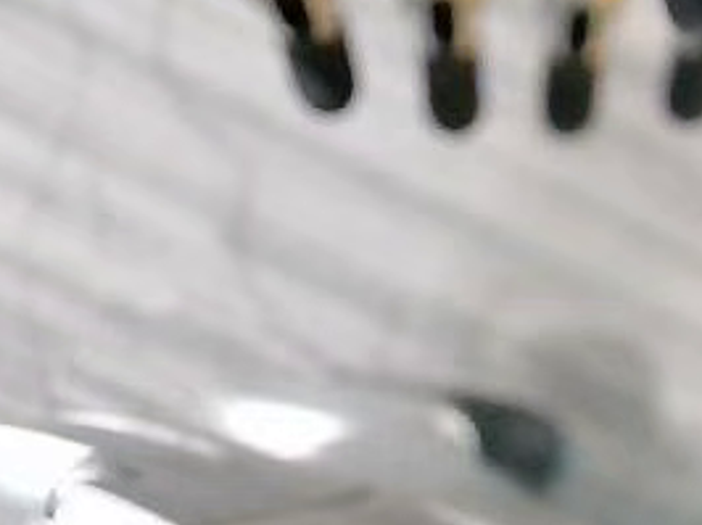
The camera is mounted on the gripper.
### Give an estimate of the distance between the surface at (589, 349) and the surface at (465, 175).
6.4in.

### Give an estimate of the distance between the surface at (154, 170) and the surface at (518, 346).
11.5in.

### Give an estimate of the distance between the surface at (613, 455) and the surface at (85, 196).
16.6in.

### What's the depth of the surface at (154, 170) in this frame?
23.3in.

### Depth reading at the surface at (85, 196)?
23.2in.

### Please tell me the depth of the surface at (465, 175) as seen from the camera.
23.8in.

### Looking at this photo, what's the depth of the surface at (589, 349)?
23.0in.

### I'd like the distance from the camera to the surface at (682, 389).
22.8in.

